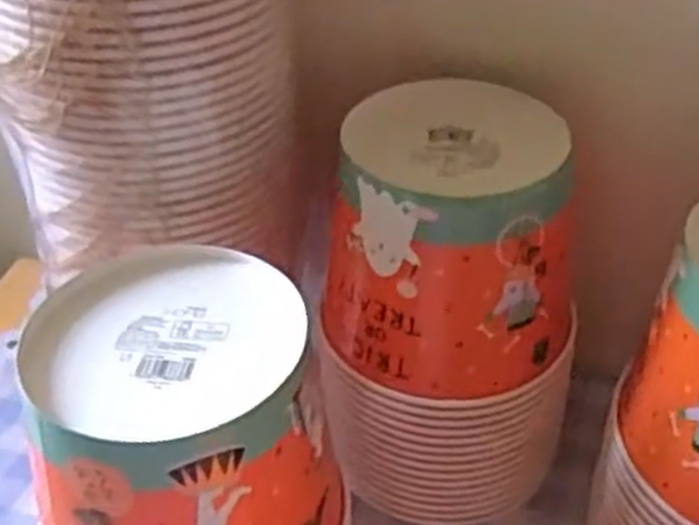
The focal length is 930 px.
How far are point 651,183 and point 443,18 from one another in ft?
0.669

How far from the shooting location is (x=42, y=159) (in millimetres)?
512

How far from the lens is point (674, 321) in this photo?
0.470 meters

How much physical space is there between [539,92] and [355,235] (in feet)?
0.856

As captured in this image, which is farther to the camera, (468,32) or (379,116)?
(468,32)

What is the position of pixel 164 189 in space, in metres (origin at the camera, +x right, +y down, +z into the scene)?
(-0.100, -0.040, 0.511)

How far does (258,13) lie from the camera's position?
48.7 cm

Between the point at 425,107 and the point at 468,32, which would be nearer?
the point at 425,107

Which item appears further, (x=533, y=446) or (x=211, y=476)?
(x=533, y=446)

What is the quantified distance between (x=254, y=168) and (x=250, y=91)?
0.047 m

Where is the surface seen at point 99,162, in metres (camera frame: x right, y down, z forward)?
(-0.132, -0.054, 0.499)

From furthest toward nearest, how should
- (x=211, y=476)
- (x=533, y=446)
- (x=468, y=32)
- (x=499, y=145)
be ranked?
(x=468, y=32), (x=533, y=446), (x=499, y=145), (x=211, y=476)

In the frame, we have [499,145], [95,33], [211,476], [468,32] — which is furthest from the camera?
[468,32]

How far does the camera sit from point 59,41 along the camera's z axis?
45.8cm

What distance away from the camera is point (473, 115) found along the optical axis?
0.551 m

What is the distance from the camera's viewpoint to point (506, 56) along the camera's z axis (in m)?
0.705

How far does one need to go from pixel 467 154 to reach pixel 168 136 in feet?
0.549

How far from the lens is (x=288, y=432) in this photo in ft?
1.407

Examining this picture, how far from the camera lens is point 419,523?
60.6cm

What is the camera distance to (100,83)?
469 millimetres

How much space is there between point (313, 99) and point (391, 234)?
0.610 ft

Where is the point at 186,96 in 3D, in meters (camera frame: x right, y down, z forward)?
(-0.084, -0.086, 0.480)

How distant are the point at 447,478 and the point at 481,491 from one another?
0.029 meters
